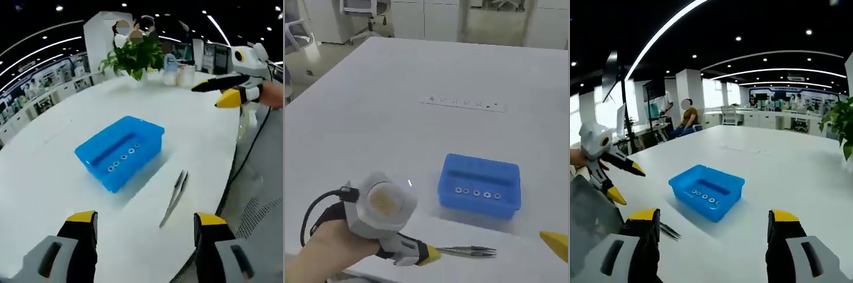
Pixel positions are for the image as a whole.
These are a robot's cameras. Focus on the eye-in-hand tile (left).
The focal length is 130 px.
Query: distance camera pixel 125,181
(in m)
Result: 0.217 m.
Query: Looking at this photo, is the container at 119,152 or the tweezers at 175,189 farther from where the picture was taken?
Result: The container.
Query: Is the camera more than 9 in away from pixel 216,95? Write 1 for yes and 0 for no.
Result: 1
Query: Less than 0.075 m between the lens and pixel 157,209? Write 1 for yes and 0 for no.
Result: 0
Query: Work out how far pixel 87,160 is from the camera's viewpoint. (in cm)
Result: 25.6 cm.
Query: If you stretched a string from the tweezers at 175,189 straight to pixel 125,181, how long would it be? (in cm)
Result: 9.2 cm.
